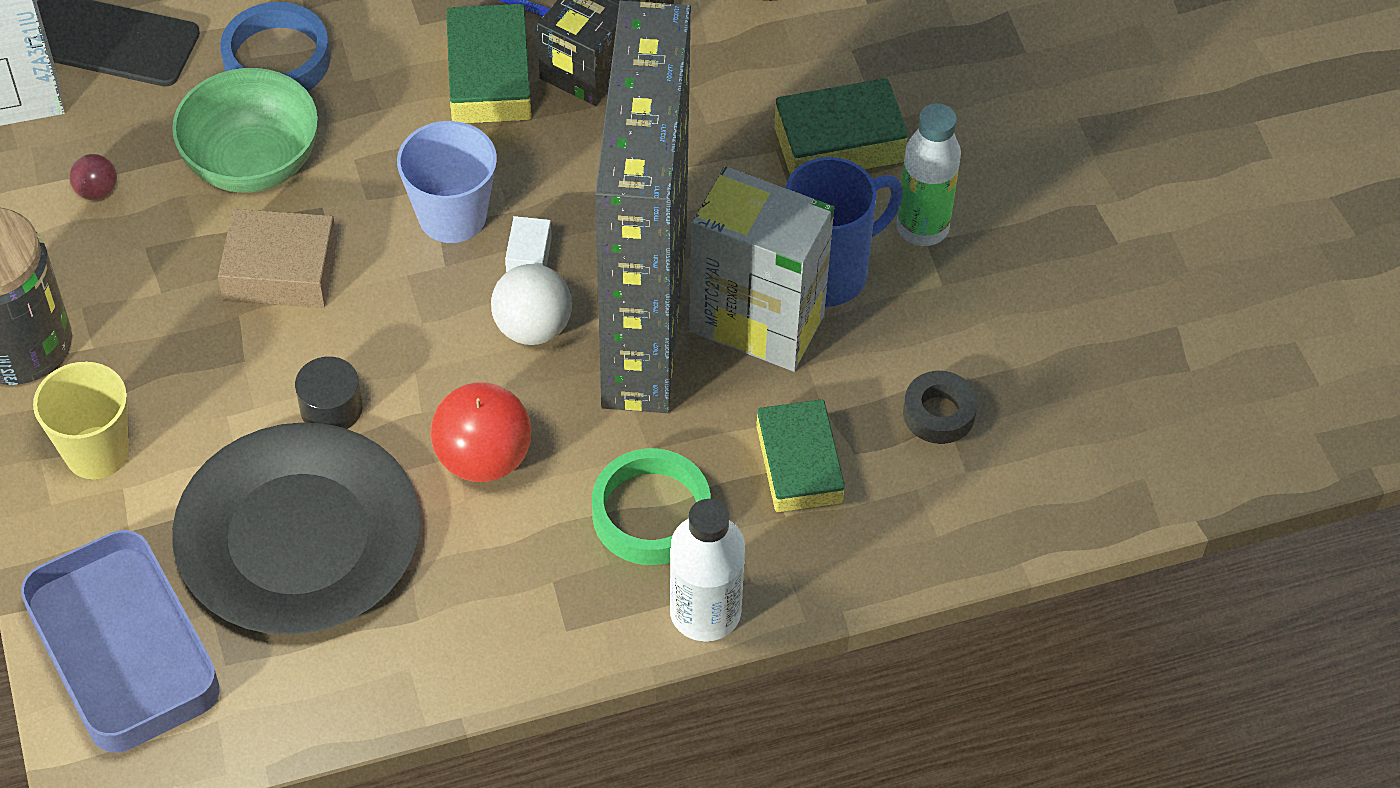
> What's the range from the camera to the cylinder at (329,392)? [feet]
7.0
> Estimate depth: the box at (759,267). [feet]
6.9
> what is distance of the bowl at (246,129) to the camera
[feet]
7.6
> Quick one: depth of the plate at (295,528)? [feet]
6.9
> Is the surface at (560,247) out past 20 ft from the camera? True or false?
false
> 10 ft: is the surface at (1157,564) farther than that from the camera? True or false?
false
> How far is the cylinder at (329,392) away from the surface at (1157,564)? [feet]
2.2
> Calculate the distance from the plate at (295,528) to the bowl at (246,129). [feet]
1.3
